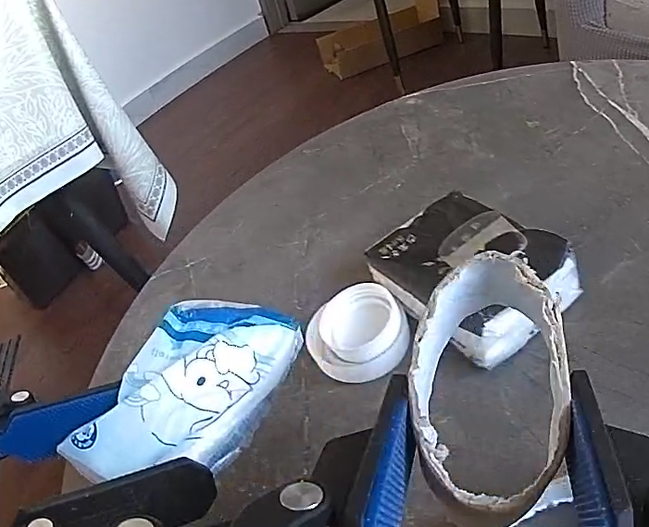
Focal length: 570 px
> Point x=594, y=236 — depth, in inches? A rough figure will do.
9 inches
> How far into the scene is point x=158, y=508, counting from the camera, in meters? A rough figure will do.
0.13 meters
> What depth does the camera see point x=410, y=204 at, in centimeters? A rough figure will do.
29 centimeters
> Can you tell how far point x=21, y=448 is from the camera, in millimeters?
161 millimeters
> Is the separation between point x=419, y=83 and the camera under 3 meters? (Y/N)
Y
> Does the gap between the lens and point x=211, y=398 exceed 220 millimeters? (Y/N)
N
